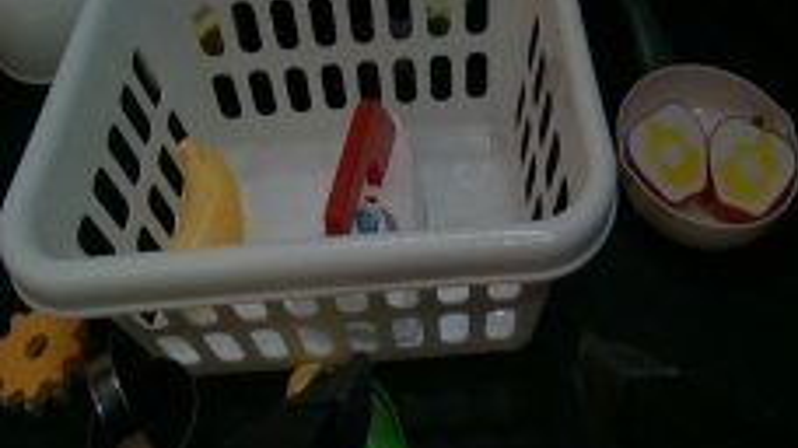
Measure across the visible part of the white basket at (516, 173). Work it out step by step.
Physical span ≈ 28.5 cm
Opposite edges: (18, 169), (604, 120)
Span in the image = sqrt((604 - 18)^2 + (169 - 120)^2) = 588 px
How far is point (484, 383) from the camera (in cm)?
33.4
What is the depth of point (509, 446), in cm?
31.6
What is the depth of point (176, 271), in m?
0.24
